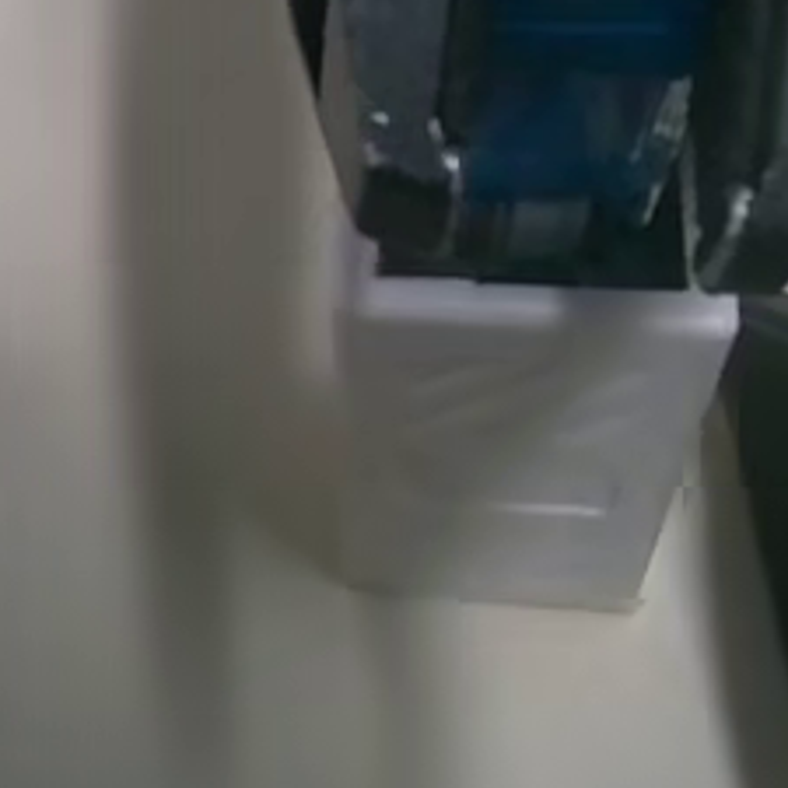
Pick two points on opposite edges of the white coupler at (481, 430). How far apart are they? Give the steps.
True size ≈ 2.2 cm
Edges: (334, 406), (683, 464)
Size in pixels = √((683 - 334)² + (464 - 406)²) = 354 px
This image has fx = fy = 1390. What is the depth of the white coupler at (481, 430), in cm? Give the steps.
Distance = focal length × true size / size in pixels = 1390 × 2.2 / 354 = 8.6 cm
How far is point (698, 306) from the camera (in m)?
0.07
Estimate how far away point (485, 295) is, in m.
0.07
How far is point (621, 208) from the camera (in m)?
0.07
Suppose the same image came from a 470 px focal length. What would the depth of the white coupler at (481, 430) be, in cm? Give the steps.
Distance = focal length × true size / size in pixels = 470 × 2.2 / 354 = 2.9 cm
